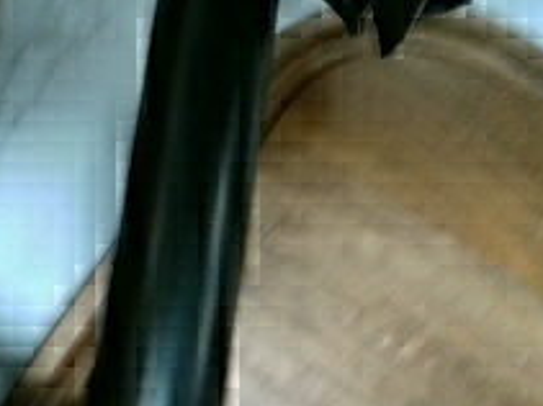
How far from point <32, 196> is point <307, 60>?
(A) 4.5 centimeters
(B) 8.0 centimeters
(B)
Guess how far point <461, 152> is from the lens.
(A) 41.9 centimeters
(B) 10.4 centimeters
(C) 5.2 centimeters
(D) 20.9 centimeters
(D)
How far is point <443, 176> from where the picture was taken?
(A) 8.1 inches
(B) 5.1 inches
(A)
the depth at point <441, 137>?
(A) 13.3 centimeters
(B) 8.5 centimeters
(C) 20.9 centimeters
(C)
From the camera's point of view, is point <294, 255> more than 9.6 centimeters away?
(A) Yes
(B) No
(A)
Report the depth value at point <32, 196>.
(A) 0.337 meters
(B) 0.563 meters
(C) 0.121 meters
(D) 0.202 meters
(D)
